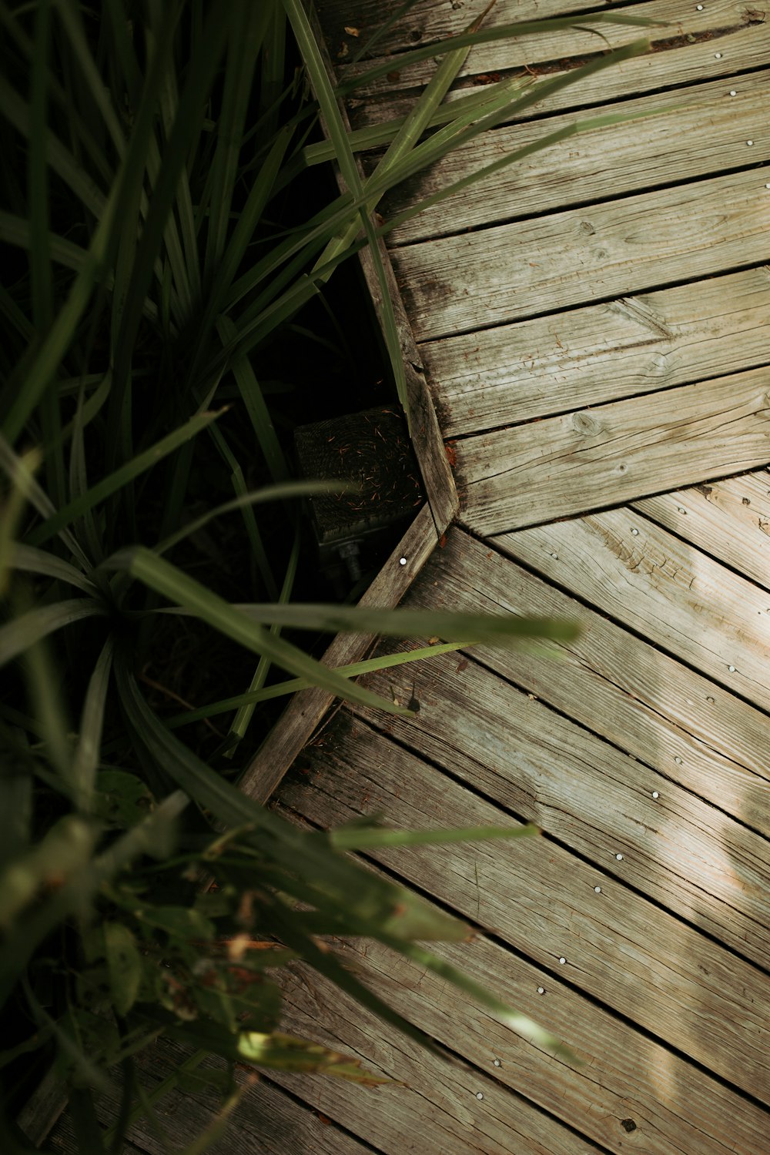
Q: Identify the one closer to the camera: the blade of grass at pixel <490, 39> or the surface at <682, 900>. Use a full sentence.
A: Looking at the blade of grass at pixel <490, 39> and the surface at <682, 900>, the camera sits closer to the blade of grass at pixel <490, 39>.
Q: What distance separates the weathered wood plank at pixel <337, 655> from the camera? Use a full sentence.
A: The weathered wood plank at pixel <337, 655> sits 5 feet from the camera.
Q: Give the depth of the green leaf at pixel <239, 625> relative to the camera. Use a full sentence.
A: Seen from the camera, the green leaf at pixel <239, 625> lies at a depth of 3 feet.
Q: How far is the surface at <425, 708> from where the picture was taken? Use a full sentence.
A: Seen from the camera, the surface at <425, 708> lies at a depth of 5 feet.
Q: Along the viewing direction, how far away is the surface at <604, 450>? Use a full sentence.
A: The depth of the surface at <604, 450> is 5 feet.
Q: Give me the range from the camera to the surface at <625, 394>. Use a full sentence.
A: From the viewpoint of this photo, the surface at <625, 394> is 5 feet away.
